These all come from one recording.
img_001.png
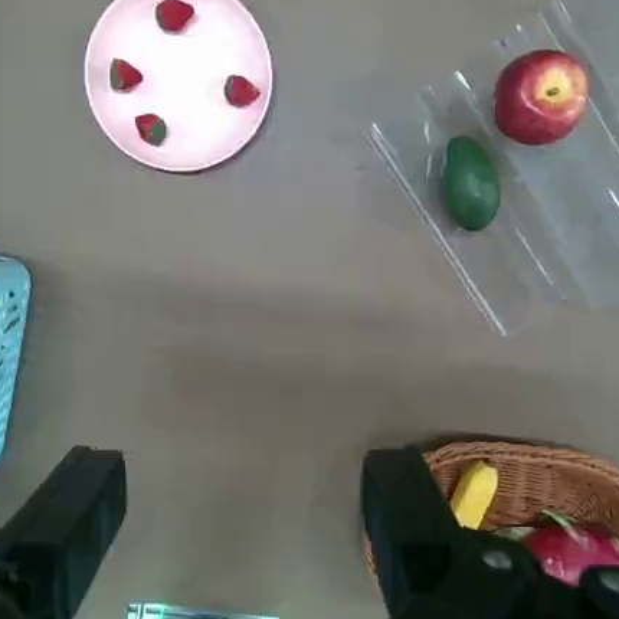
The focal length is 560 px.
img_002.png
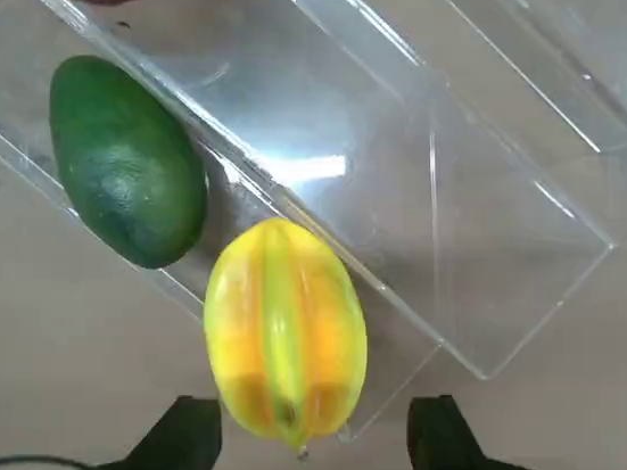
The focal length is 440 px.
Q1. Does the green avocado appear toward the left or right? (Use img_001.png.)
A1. Right.

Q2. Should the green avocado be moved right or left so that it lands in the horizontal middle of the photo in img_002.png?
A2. Right.

